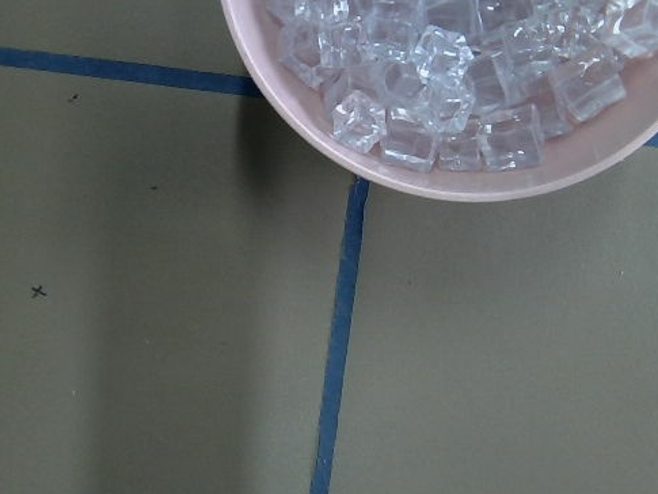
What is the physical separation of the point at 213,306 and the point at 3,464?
148 millimetres

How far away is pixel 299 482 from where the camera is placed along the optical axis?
351mm

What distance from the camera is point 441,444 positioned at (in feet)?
1.15

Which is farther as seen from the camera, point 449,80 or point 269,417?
point 269,417

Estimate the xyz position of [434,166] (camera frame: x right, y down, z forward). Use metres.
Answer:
(0.047, -0.036, 0.278)

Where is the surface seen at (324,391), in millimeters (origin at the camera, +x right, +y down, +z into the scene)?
(-2, 79, 347)

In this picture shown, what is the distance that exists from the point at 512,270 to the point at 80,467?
26.1 cm

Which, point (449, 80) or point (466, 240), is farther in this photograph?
point (466, 240)

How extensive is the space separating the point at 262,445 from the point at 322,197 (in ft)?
0.46

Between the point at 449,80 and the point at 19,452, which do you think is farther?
the point at 19,452

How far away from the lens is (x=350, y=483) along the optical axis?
0.35m

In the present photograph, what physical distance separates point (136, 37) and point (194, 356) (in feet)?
0.58

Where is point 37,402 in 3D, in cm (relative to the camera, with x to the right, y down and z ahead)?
(-16.2, 8.6, 35.0)

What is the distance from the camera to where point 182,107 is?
336 mm

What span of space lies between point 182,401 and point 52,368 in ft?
0.24

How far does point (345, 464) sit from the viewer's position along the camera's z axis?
35.1 centimetres

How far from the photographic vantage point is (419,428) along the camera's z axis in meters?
0.35

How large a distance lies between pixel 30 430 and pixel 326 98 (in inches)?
9.71

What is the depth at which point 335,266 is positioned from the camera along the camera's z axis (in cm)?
34.1

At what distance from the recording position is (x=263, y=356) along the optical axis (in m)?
0.35

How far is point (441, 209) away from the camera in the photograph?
33.8cm
